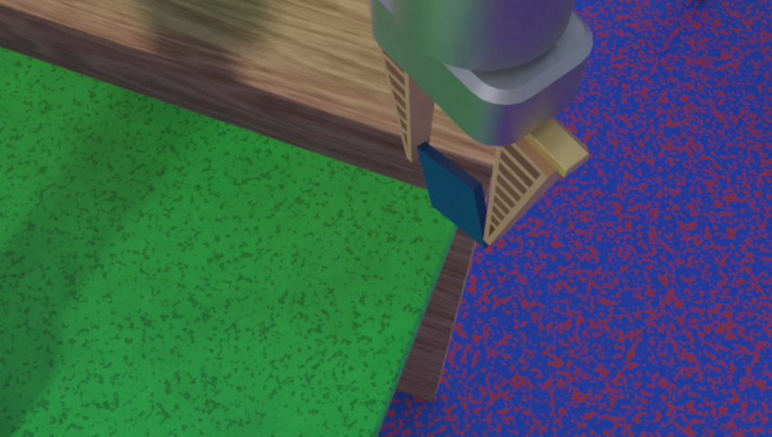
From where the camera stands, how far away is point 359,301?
1.959ft

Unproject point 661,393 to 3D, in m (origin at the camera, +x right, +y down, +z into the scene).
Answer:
(0.379, 0.241, 1.214)

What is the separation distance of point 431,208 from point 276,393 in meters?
0.172

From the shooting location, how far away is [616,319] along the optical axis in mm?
1266

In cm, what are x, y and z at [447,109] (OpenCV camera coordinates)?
(2.5, -4.5, 36.4)

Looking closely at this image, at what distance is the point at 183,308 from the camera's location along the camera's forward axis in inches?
23.26

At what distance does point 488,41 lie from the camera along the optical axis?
1.040 ft

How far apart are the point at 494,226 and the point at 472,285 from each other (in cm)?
83.9

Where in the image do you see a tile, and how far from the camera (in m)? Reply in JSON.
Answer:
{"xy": [454, 192], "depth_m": 0.484}

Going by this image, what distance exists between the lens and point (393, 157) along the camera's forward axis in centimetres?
71.5

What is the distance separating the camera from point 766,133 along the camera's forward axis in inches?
56.42

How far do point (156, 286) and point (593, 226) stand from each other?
2.881 feet

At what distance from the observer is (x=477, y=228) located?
0.487 metres

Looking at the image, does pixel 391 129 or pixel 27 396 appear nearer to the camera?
pixel 27 396

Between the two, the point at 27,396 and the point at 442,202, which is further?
the point at 27,396

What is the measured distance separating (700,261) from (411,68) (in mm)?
1058

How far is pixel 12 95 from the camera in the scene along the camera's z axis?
0.671 metres

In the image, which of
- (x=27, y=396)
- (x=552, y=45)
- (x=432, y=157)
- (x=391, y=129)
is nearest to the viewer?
(x=552, y=45)
